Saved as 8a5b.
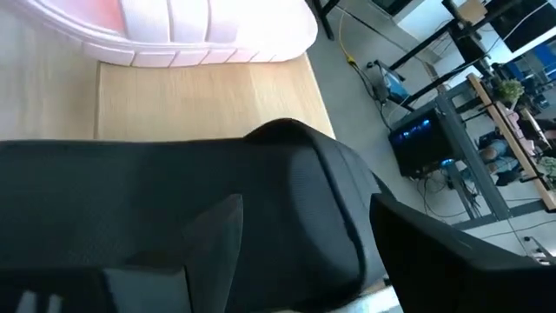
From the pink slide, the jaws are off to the right as seen in the photo.
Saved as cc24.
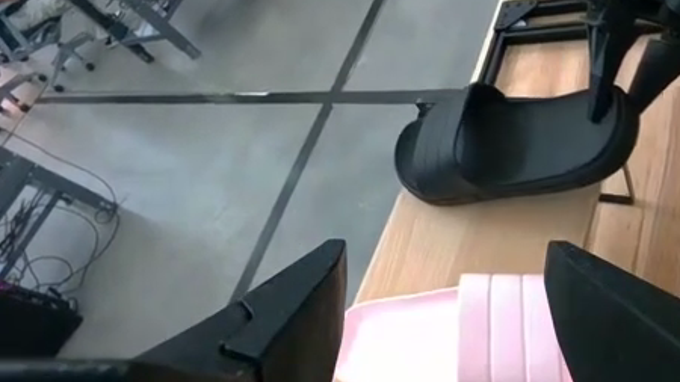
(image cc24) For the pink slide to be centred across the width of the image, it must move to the left.
